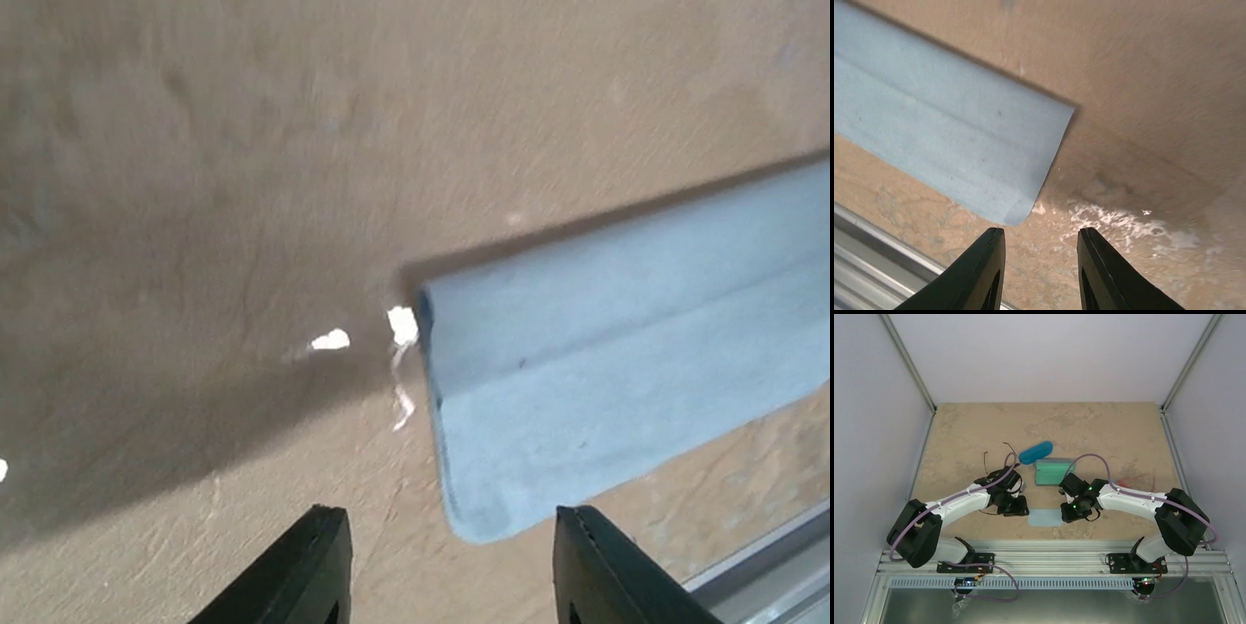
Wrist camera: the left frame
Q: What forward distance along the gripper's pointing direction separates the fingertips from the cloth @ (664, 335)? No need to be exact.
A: 2 in.
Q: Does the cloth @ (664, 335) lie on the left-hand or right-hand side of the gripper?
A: Confirmed: right.
